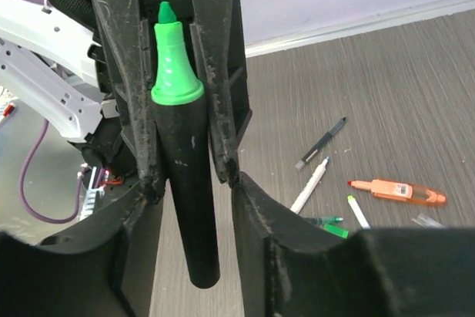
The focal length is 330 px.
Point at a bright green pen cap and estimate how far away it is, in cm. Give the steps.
Location: (178, 89)
Edges: (154, 25), (182, 104)
Span in pixels = sqrt((182 - 154)**2 + (104 - 25)**2) = 84 px
Real span ~ 2.6 cm
Distance from the camera = focal length * real span / span in pixels = 330 * 2.6 / 84 = 10.2 cm
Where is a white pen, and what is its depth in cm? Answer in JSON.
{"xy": [320, 170], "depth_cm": 50.1}
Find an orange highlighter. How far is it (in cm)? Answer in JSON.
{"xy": [406, 193], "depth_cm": 43.8}
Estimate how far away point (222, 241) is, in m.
0.503
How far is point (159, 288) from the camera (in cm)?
49.8
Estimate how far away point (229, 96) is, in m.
0.109
